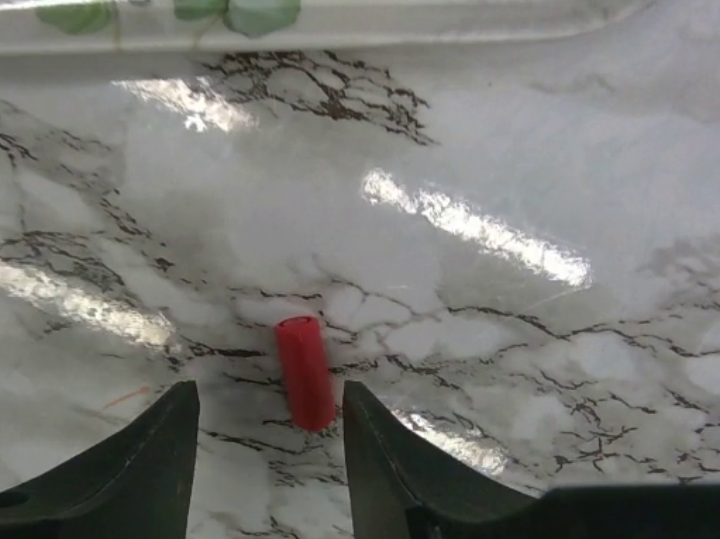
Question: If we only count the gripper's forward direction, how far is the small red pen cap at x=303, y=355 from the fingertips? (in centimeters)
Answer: 1.1

